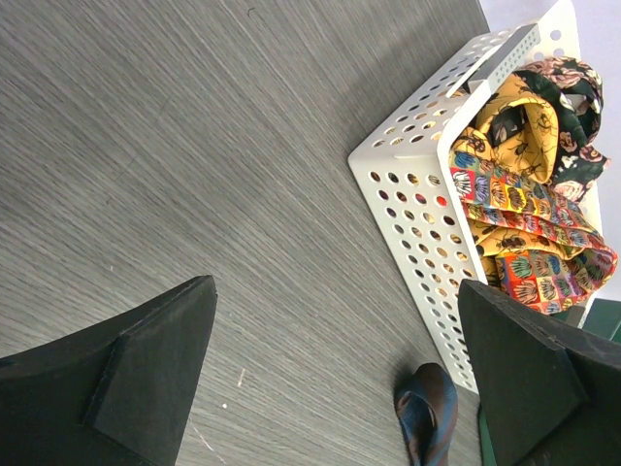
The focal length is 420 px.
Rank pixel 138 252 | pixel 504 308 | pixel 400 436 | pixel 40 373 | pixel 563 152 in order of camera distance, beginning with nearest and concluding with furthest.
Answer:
pixel 40 373 → pixel 504 308 → pixel 138 252 → pixel 563 152 → pixel 400 436

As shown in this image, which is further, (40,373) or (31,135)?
(31,135)

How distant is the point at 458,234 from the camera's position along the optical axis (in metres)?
0.246

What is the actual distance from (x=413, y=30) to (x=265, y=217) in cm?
19.2

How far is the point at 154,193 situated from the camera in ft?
0.685

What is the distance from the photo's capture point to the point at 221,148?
8.99 inches

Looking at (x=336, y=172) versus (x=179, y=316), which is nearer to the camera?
(x=179, y=316)

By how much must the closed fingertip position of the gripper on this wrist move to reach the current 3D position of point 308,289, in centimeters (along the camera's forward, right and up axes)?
(12.8, -1.0, -1.9)

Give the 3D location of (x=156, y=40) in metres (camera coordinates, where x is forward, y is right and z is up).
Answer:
(0.202, -0.072, 0.090)

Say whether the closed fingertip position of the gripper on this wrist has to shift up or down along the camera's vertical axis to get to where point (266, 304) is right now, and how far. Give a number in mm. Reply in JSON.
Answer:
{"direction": "down", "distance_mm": 25}

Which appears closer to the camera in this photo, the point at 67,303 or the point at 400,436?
the point at 67,303

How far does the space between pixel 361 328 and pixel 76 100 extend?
0.228 metres

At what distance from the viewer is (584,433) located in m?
0.069

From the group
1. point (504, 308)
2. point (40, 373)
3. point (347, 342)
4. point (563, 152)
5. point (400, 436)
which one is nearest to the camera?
point (40, 373)

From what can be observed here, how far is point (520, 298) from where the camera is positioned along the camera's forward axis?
30.5 cm

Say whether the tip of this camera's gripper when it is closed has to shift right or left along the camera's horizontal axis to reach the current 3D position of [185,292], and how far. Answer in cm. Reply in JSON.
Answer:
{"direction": "left", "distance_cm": 4.5}

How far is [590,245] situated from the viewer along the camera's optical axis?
0.351m

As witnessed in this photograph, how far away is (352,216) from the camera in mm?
295

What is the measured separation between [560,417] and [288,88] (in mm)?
220

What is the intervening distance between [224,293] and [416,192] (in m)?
0.127

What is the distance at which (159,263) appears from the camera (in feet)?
0.704

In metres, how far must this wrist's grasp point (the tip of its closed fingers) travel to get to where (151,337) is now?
0.066

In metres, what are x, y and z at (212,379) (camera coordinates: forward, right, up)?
(0.239, -0.055, -0.082)

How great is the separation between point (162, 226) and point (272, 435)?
0.153 m

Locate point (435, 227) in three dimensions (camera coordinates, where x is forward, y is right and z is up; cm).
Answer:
(26.0, 7.9, 0.3)

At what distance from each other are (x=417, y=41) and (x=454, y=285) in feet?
0.621

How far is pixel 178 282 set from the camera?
221mm
